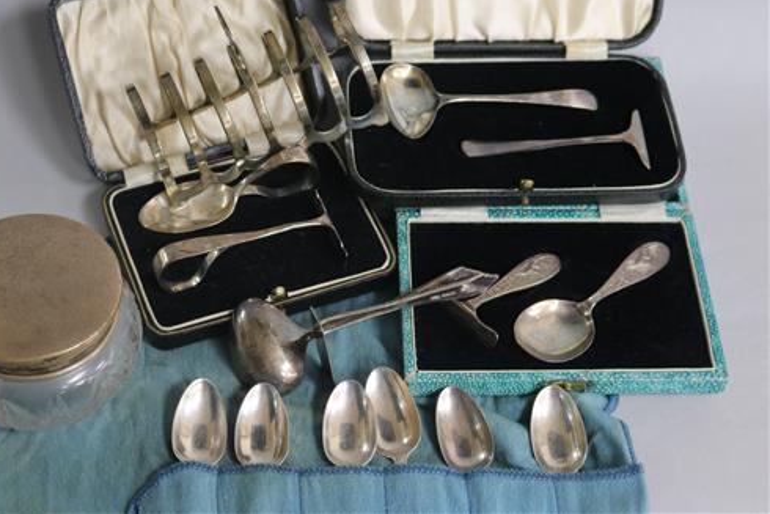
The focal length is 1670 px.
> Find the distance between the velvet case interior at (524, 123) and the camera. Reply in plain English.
I'd estimate 35.7 in.
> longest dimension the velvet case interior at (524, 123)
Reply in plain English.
I'd put the velvet case interior at (524, 123) at 6.9 in.
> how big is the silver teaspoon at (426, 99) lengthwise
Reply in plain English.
Roughly 4.5 in.
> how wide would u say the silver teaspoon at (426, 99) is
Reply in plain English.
1.1 in
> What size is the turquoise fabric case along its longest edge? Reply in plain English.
Estimated 6.1 in.
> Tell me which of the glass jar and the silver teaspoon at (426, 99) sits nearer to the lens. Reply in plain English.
It's the glass jar.
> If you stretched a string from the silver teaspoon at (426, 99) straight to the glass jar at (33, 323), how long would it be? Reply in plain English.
Somewhere around 10.7 in.
